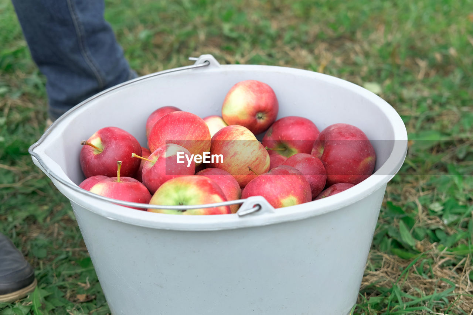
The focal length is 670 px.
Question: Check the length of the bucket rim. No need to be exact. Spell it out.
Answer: twenty-nine centimetres

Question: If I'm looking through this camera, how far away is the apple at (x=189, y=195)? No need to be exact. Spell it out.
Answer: fifty-eight centimetres

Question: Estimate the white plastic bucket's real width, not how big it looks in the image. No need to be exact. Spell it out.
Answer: twenty-eight centimetres

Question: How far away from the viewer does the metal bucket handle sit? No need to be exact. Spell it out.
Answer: fifty-two centimetres

